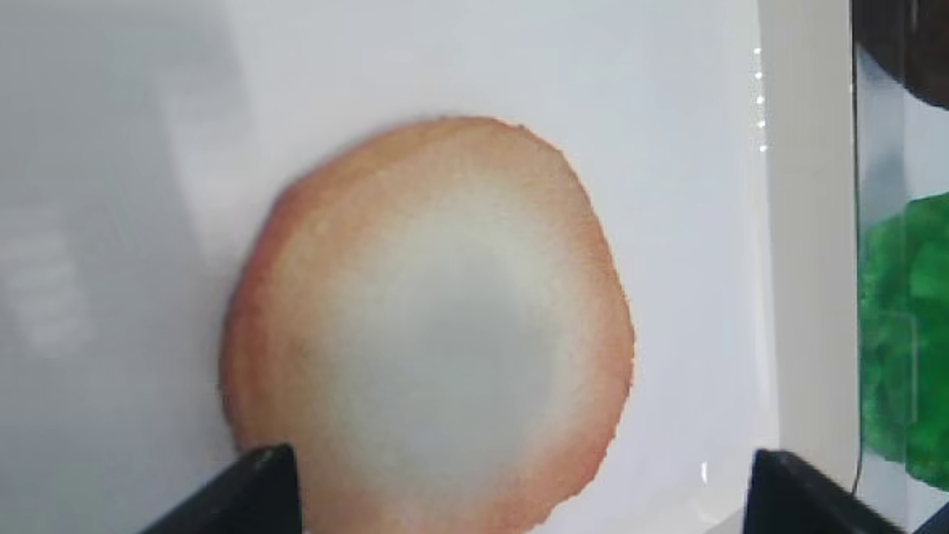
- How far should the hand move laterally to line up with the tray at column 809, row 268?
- Right by 0.090 metres.
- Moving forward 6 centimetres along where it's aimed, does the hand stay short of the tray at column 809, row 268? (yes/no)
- Yes.
